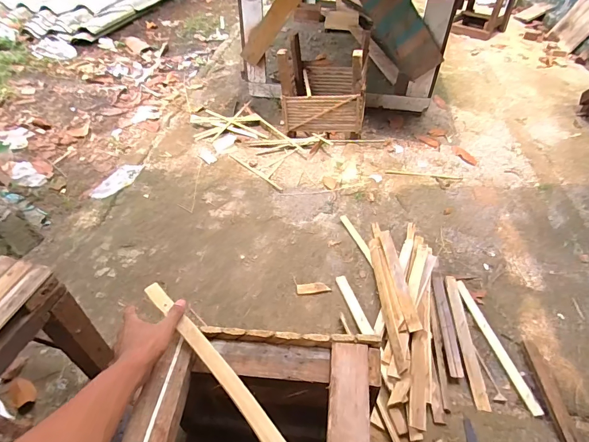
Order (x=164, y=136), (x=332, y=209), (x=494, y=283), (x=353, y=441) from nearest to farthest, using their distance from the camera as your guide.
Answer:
1. (x=353, y=441)
2. (x=494, y=283)
3. (x=332, y=209)
4. (x=164, y=136)

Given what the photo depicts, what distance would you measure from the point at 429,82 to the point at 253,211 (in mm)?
1092

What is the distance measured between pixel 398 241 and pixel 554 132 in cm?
116.7

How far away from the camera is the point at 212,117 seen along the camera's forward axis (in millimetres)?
1836

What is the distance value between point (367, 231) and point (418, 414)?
0.605 m

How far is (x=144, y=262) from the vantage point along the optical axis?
1.180m

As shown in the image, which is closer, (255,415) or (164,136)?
(255,415)

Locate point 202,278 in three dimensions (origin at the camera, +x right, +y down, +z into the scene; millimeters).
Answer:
(-288, 181, 1146)

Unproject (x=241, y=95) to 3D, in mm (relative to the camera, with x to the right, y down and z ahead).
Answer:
(-299, -710, 2055)

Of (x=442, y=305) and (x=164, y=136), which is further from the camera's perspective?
(x=164, y=136)

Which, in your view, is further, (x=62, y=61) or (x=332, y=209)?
(x=62, y=61)

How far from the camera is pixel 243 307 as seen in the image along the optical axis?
1.049 metres

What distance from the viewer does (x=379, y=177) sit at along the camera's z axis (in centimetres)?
150.9

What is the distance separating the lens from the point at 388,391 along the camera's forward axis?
859mm

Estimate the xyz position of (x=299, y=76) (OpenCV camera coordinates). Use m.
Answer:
(0.027, -0.723, 1.817)

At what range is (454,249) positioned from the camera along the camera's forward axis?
1.222m

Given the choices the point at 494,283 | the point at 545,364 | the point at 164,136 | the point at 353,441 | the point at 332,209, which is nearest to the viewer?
the point at 353,441

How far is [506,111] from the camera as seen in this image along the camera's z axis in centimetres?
193.5

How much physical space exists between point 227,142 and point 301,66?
0.539 m

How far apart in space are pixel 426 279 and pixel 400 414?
1.271 ft

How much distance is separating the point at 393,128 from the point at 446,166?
14.62 inches

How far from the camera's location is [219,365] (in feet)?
1.785

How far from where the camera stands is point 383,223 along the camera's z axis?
1313mm
